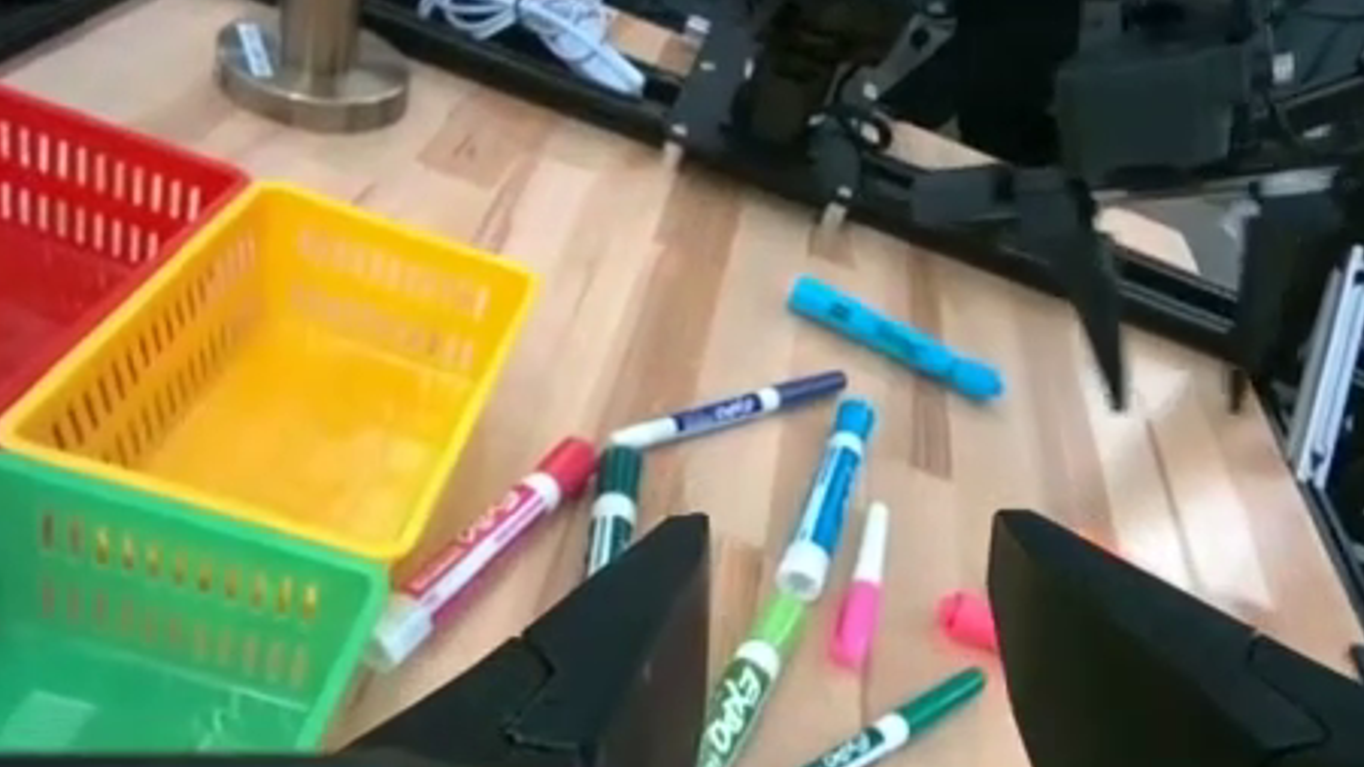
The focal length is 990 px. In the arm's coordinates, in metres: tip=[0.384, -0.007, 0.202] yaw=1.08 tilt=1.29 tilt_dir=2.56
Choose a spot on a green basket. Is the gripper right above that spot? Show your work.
Green basket: at (71, 638)
Going straight down, the gripper lands: below the picture
Offset right in the picture ≈ -0.162 m
Offset up in the picture ≈ 0.105 m
Picture right, in the arm's axes = (cos(yaw), sin(yaw)) = (cos(1.08), sin(1.08)) = (0.471, 0.882)
Picture up, in the arm's axes = (-sin(yaw), cos(yaw)) = (-0.882, 0.471)
Move = offset right * picture right + offset up * picture up = -0.162 * (0.471, 0.882) + 0.105 * (-0.882, 0.471) = (-0.169, -0.093) m
New position = tip + move = (0.384, -0.007) + (-0.169, -0.093) = (0.215, -0.100) m
Distance to move = sqrt((-0.169)^2 + (-0.093)^2) = 0.193 m
Lined up (within 0.02 m)? 0.193 >= 0.02, so no
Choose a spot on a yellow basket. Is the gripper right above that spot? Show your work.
Yellow basket: at (283, 365)
Going straight down, the gripper lands: below the picture
Offset right in the picture ≈ -0.153 m
Offset up in the picture ≈ 0.237 m
Picture right, in the arm's axes = (cos(yaw), sin(yaw)) = (cos(1.08), sin(1.08)) = (0.471, 0.882)
Picture up, in the arm's axes = (-sin(yaw), cos(yaw)) = (-0.882, 0.471)
Move = offset right * picture right + offset up * picture up = -0.153 * (0.471, 0.882) + 0.237 * (-0.882, 0.471) = (-0.281, -0.023) m
New position = tip + move = (0.384, -0.007) + (-0.281, -0.023) = (0.103, -0.030) m
Distance to move = sqrt((-0.281)^2 + (-0.023)^2) = 0.282 m
Lined up (within 0.02 m)? 0.282 >= 0.02, so no
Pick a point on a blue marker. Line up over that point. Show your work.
Blue marker: at (892, 341)
Going straight down, the gripper lands: below the picture
Offset right in the picture ≈ 0.115 m
Offset up in the picture ≈ 0.363 m
Picture right, in the arm's axes = (cos(yaw), sin(yaw)) = (cos(1.08), sin(1.08)) = (0.471, 0.882)
Picture up, in the arm's axes = (-sin(yaw), cos(yaw)) = (-0.882, 0.471)
Move = offset right * picture right + offset up * picture up = 0.115 * (0.471, 0.882) + 0.363 * (-0.882, 0.471) = (-0.266, 0.272) m
New position = tip + move = (0.384, -0.007) + (-0.266, 0.272) = (0.118, 0.265) m
Distance to move = sqrt((-0.266)^2 + 0.272^2) = 0.380 m
Lined up to begin with (within 0.02 m)? 0.380 >= 0.02, so no
